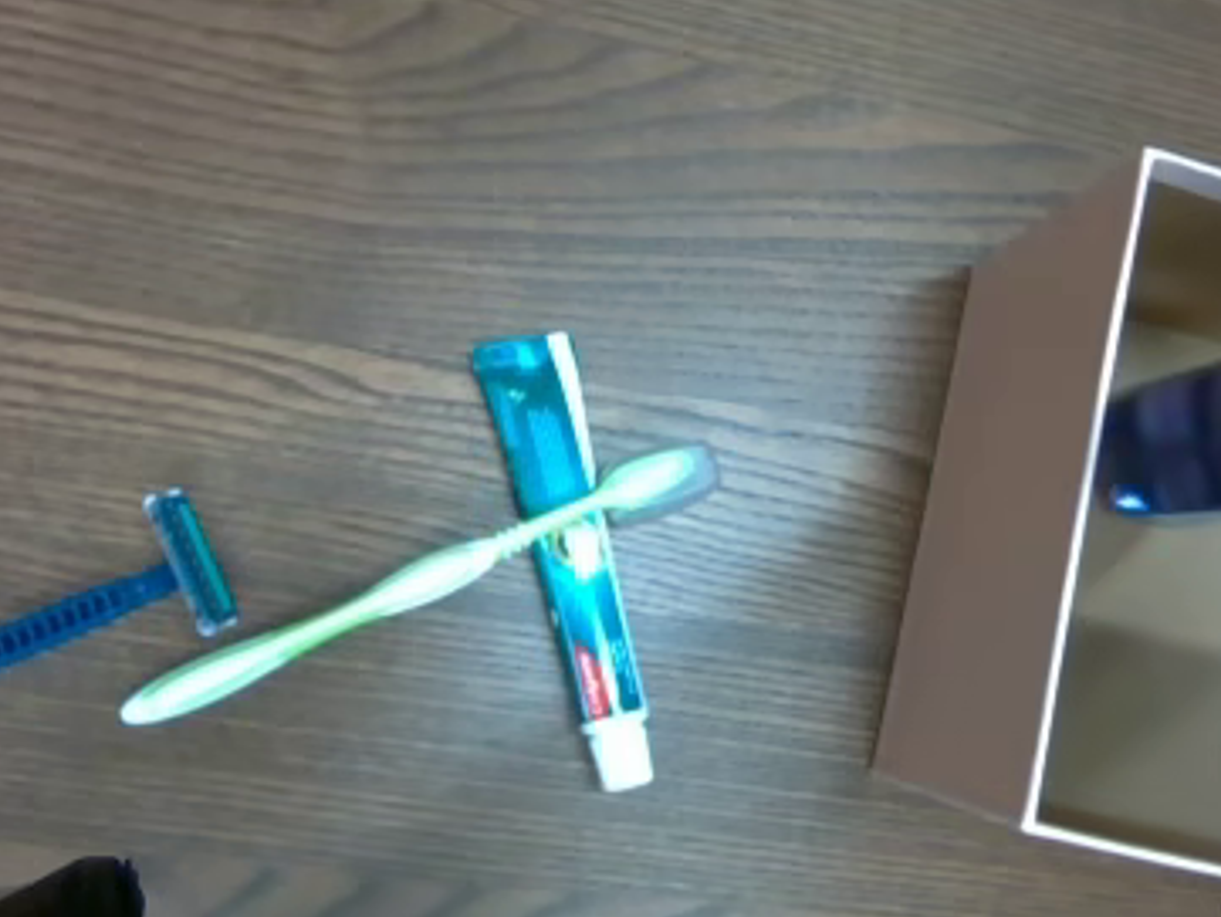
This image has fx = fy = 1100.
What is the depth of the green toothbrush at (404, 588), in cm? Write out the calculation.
Physical size ≈ 19.0 cm
Opposite edges: (122, 708), (711, 459)
Size in the image = √((711 − 122)² + (708 − 459)²) = 639 px
Distance = focal length × physical size ÷ size in the image = 1100 × 19.0 ÷ 639 = 32.7 cm
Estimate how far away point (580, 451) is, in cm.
34.8
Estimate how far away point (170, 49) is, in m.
0.346
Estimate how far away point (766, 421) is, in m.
0.375
